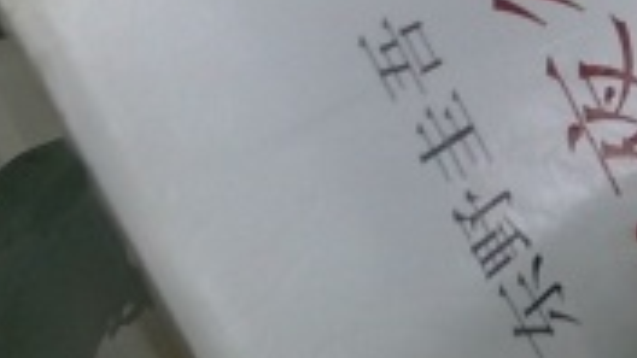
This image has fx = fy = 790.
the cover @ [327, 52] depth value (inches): 3
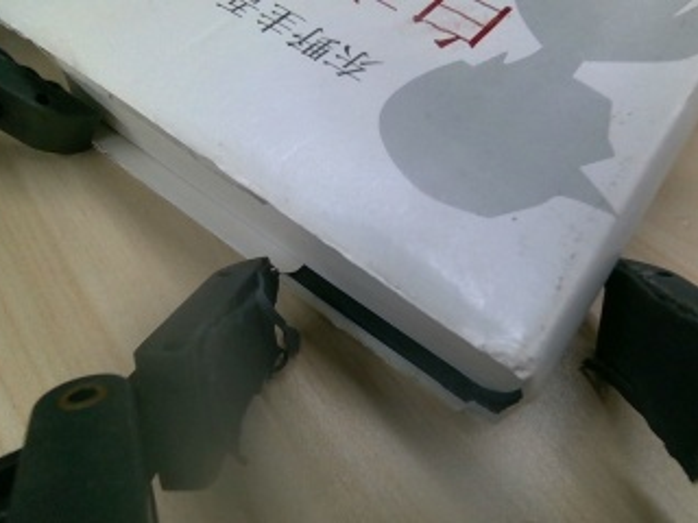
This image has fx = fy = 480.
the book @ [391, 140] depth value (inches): 3
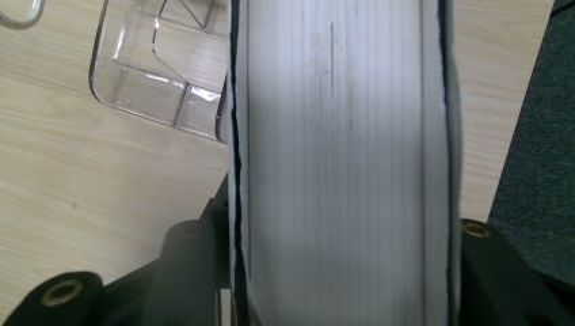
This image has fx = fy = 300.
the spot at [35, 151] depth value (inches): 12
